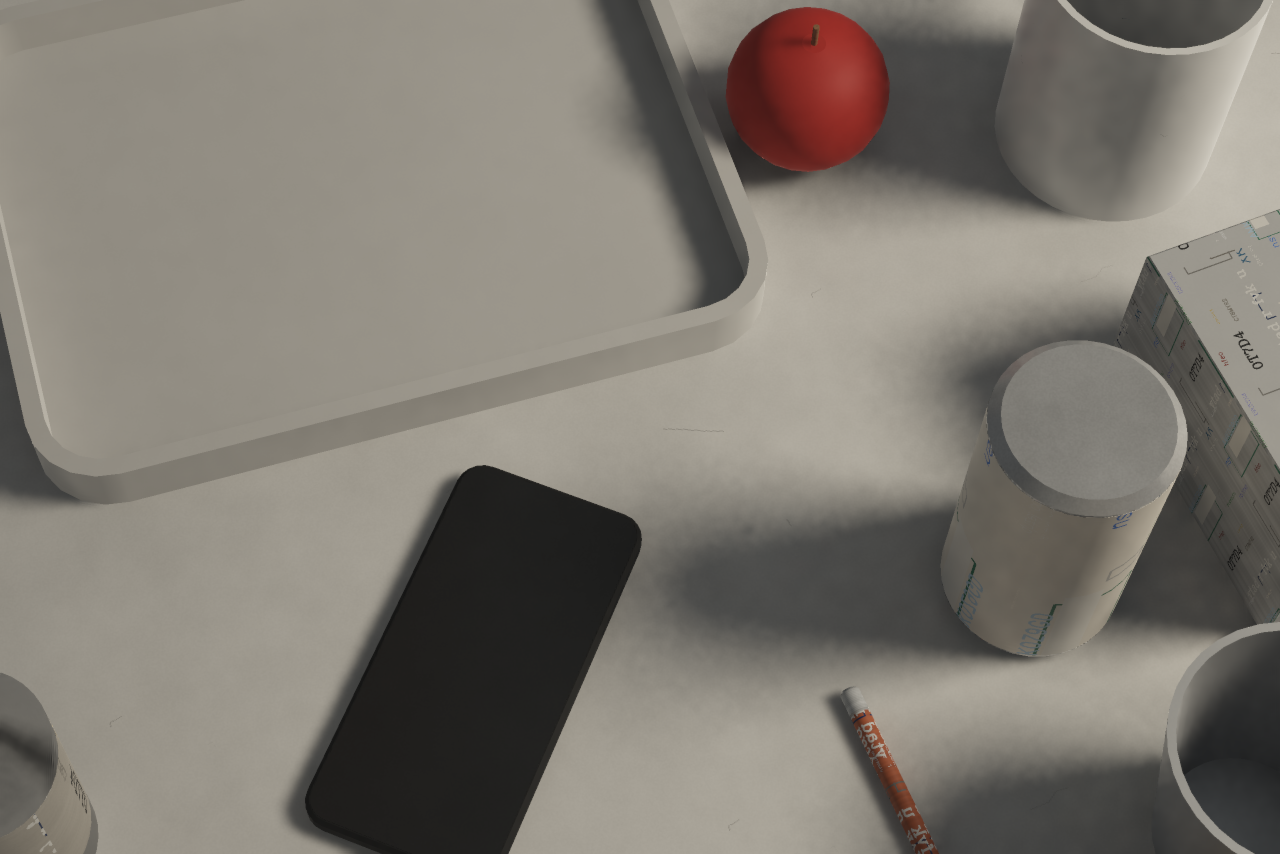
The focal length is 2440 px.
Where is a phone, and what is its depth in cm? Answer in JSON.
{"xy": [475, 670], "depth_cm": 87.2}
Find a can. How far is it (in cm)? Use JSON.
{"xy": [1061, 495], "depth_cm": 78.4}
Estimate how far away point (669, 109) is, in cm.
99.8
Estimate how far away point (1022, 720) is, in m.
0.877
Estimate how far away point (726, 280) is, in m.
0.960
